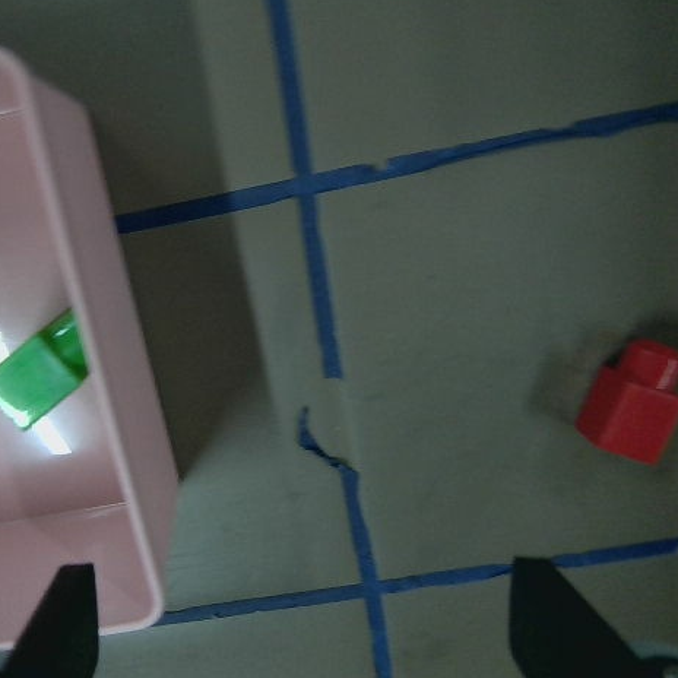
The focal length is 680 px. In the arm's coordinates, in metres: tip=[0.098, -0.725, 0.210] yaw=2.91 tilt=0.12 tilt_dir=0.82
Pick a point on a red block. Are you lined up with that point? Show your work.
Red block: pixel (631, 411)
Spot straight below the gripper: (296, 353)
Offset right in the image ≈ 0.169 m
Offset up in the image ≈ -0.027 m
Image right, in the arm's axes = (cos(yaw), sin(yaw)) = (cos(2.91), sin(2.91)) = (-0.973, 0.230)
Image up, in the arm's axes = (-sin(yaw), cos(yaw)) = (-0.230, -0.973)
Move = offset right * image right + offset up * image up = 0.169 * (-0.973, 0.230) + (-0.027) * (-0.230, -0.973) = (-0.158, 0.065) m
Target = tip + move = (0.098, -0.725) + (-0.158, 0.065) = (-0.060, -0.660) m
Length of the move = sqrt((-0.158)^2 + 0.065^2) = 0.171 m
Lined up (within 0.02 m)? 0.171 >= 0.02, so no
